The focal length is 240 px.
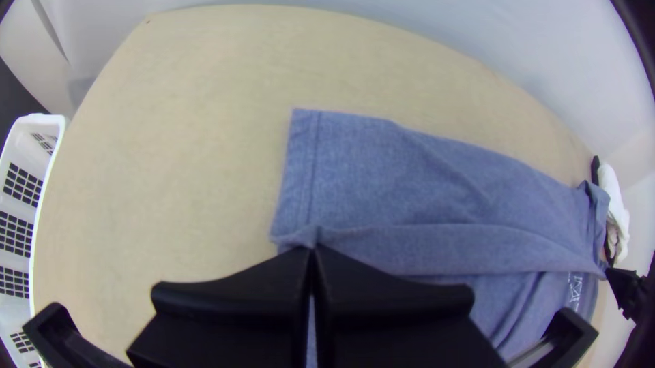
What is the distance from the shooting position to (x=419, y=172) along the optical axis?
7.26 inches

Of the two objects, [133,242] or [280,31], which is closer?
[133,242]

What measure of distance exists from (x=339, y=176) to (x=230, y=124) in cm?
10.4

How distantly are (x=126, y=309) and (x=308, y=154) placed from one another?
20.9cm

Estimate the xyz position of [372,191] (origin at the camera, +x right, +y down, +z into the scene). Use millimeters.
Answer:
(47, 2, 175)

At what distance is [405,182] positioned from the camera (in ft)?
0.590

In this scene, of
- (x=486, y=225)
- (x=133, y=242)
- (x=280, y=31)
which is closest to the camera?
(x=133, y=242)

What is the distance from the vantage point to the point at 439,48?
0.263 metres

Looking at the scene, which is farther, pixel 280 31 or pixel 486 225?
pixel 280 31

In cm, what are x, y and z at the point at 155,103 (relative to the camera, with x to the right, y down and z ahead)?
(-16.3, -8.9, 19.5)

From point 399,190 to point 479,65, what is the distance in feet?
0.978

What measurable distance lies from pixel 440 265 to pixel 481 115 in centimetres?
19.7

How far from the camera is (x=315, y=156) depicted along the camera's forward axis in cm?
18.4

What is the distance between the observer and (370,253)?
16.5 cm

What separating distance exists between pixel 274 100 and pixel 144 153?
0.438 ft

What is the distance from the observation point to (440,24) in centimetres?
25.8

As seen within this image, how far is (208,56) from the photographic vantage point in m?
0.219

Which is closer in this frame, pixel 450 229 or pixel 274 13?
pixel 450 229

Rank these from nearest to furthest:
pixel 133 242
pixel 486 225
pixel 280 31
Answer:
1. pixel 133 242
2. pixel 486 225
3. pixel 280 31

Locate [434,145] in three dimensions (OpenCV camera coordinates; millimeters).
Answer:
(115, -40, 196)

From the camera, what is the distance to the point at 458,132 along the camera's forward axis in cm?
21.2

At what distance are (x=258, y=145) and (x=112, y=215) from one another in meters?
0.153

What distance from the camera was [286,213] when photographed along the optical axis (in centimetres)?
17.0
